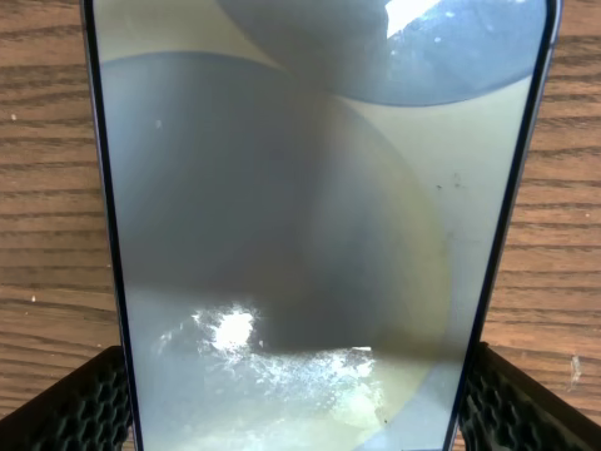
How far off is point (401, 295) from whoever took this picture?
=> Around 0.078 meters.
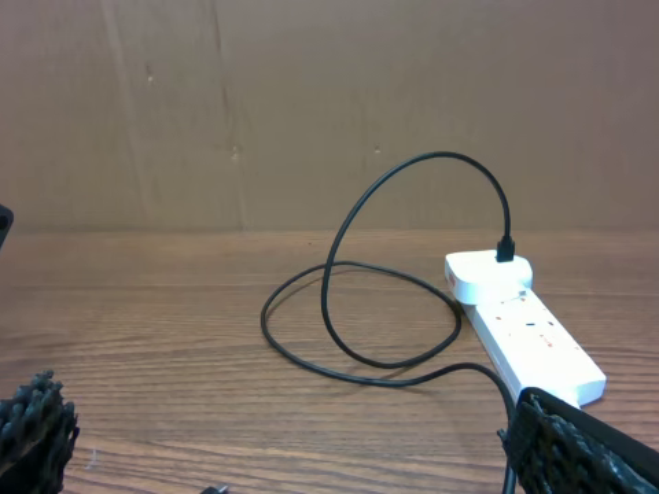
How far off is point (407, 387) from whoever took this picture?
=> Around 0.353 meters.
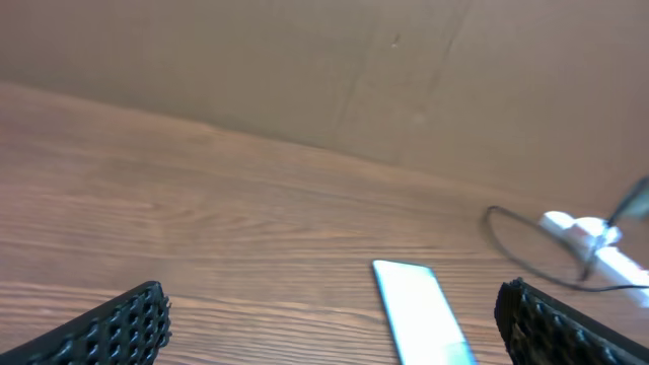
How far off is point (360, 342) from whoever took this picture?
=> Around 0.294 meters.
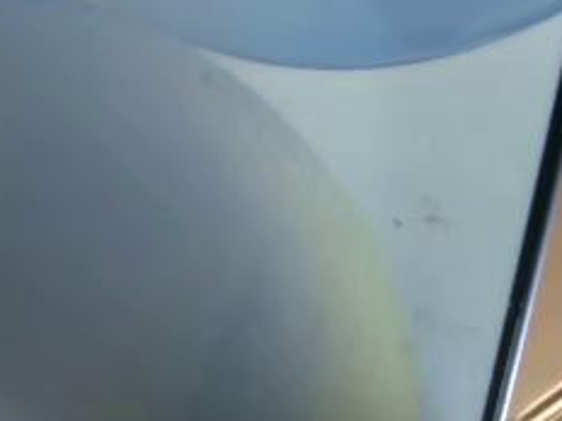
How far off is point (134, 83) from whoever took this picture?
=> Around 0.069 meters.
